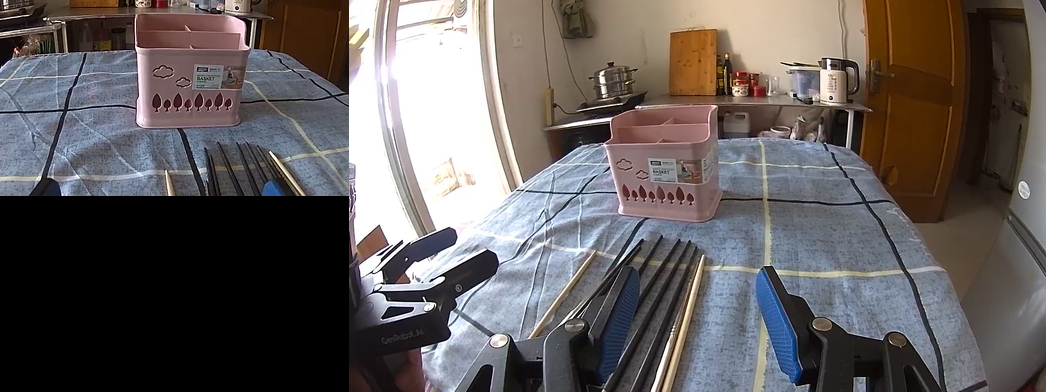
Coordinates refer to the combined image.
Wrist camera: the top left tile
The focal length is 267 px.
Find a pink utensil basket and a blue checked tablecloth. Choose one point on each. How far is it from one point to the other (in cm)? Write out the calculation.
Pink utensil basket: at (192, 72), depth ≈ 33.3 cm
Blue checked tablecloth: at (77, 137), depth ≈ 32.8 cm
Difference in the image plane ≈ 16.8 cm
Depth difference = 33.3 - 32.8 = 0.5 cm
Straight-line distance = √(difference in the image plane² + depth difference²) = √(16.8² + 0.5²) = 16.8 cm
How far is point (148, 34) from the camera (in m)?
0.352
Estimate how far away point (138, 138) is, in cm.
32.9
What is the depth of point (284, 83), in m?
0.496
